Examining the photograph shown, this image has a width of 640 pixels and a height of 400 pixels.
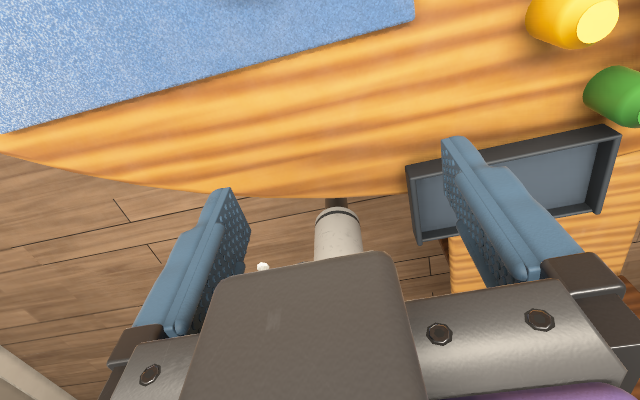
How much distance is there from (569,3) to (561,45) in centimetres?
3.0

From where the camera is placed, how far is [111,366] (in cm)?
9.0

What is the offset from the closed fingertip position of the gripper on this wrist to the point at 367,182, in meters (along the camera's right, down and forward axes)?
(0.049, -0.016, 0.246)

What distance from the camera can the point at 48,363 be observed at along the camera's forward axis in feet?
7.03

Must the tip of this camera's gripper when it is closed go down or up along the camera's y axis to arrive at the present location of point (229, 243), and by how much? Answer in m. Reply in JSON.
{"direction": "down", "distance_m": 0.023}

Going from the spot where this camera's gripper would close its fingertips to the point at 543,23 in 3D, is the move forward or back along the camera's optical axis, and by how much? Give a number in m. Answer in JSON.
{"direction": "forward", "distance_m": 0.119}

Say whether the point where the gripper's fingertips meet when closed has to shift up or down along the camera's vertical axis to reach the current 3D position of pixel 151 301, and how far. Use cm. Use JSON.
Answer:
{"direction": "down", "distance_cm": 3.7}

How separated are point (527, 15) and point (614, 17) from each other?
0.220 ft

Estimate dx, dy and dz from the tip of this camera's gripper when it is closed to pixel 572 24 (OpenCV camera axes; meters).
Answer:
(0.180, -0.126, 0.095)

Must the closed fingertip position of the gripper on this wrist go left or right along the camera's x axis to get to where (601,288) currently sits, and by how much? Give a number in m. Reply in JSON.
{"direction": "right", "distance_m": 0.052}

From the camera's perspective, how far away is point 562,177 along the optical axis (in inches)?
15.19

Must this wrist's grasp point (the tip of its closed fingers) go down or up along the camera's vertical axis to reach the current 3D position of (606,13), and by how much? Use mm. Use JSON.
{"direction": "up", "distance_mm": 130}

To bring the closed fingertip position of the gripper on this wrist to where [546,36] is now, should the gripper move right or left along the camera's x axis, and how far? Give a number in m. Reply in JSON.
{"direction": "right", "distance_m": 0.179}

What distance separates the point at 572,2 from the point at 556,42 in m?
0.03

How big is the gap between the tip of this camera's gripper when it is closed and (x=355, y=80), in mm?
212

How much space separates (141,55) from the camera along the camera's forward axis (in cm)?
31.2

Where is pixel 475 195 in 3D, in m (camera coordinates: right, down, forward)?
(0.050, -0.001, 0.109)

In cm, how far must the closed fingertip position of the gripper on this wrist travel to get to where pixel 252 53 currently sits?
21.1

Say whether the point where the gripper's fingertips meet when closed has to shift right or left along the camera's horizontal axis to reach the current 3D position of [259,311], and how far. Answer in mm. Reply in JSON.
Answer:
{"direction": "left", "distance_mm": 17}

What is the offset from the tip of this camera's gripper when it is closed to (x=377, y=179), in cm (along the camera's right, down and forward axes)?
(6.0, -1.9, 24.3)
